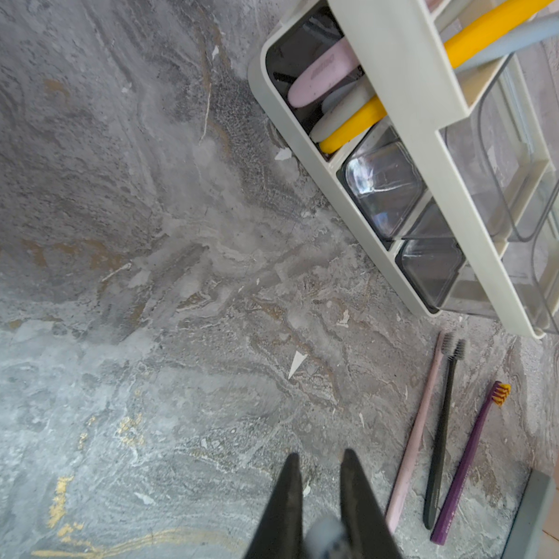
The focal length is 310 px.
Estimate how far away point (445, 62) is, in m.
0.11
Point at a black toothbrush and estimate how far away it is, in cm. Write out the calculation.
Position in the image: (433, 490)
Endpoints: (426, 527), (459, 340)
Span in pixels = √((459 − 426)² + (527 − 340)²) = 190 px
True span ≈ 17.7 cm
Depth = focal length × true span / span in pixels = 310 × 17.7 / 190 = 28.9 cm
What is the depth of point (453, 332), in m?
0.30
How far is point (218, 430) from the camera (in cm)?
19.2
